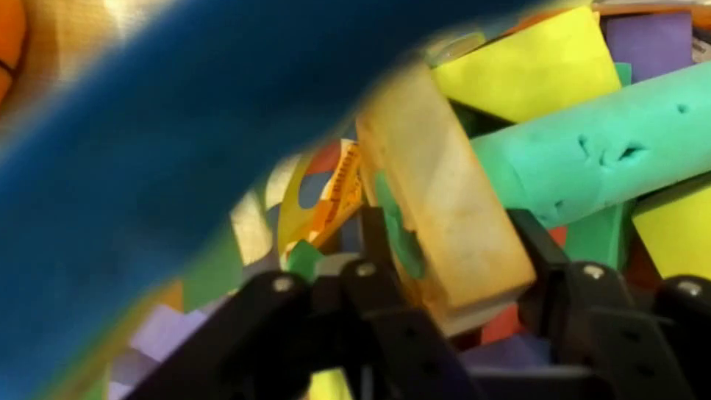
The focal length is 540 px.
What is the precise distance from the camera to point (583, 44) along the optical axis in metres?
0.197

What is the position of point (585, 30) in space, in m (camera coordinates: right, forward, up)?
(0.084, 0.197, 0.062)

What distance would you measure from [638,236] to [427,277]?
0.354 ft

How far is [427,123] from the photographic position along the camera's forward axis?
0.162 metres

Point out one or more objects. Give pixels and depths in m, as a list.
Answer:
- green cylinder (650, 135): 0.168 m
- tan wooden block (440, 156): 0.158 m

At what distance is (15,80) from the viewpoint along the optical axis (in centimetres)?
31.8

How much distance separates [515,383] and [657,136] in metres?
0.112

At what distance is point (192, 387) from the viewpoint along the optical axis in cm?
8.8

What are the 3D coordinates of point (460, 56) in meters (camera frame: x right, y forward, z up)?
(0.040, 0.202, 0.054)

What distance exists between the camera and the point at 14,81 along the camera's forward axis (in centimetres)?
31.8

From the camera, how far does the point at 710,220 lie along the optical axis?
0.184 metres

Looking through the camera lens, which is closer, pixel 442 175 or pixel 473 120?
pixel 442 175

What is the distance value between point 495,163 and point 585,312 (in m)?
0.074

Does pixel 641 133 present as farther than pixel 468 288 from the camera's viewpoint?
Yes

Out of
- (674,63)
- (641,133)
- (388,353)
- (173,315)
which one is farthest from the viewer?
(173,315)

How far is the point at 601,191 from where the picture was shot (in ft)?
0.560

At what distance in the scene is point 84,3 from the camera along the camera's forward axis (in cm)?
30.7
